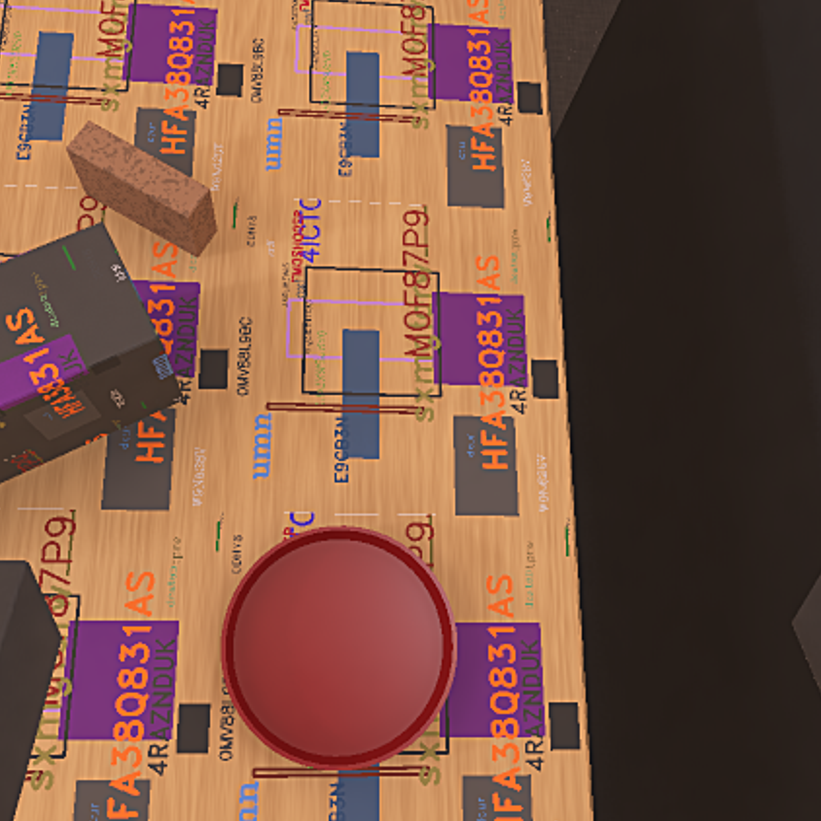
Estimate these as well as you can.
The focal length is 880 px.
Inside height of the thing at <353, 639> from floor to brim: 1.3 cm
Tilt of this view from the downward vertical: 18°
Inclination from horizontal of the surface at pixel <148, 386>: 90°
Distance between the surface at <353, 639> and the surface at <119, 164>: 26.5 cm
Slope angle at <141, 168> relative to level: 0°
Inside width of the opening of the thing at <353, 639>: 10.8 cm
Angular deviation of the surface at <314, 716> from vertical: 90°
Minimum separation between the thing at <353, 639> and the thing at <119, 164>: 16.4 cm
